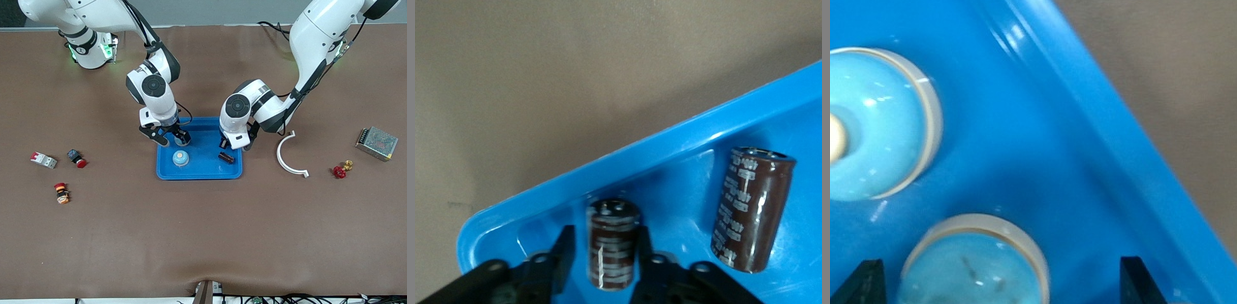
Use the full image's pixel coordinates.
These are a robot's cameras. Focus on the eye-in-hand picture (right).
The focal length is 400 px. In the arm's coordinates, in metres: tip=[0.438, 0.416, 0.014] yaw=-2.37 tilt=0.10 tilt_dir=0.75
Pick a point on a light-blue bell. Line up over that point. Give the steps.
Light-blue bell: at (973, 290)
Going straight down, the gripper lands at: (1001, 265)
Error right in the image ≈ -0.007 m
Error up in the image ≈ 0.001 m
Image right, in the arm's axes = (cos(yaw), sin(yaw)) = (cos(-2.37), sin(-2.37)) = (-0.717, -0.697)
Image up, in the arm's axes = (-sin(yaw), cos(yaw)) = (0.697, -0.717)
Move = error right · image right + error up · image up = -0.007 · (-0.717, -0.697) + 0.001 · (0.697, -0.717) = (0.006, 0.004) m
Target = tip + move = (0.438, 0.416) + (0.006, 0.004) = (0.444, 0.420) m
Distance to move = √(0.006² + 0.004²) = 0.007 m
Lined up before the move (within 0.02 m)? 0.007 < 0.02, so yes
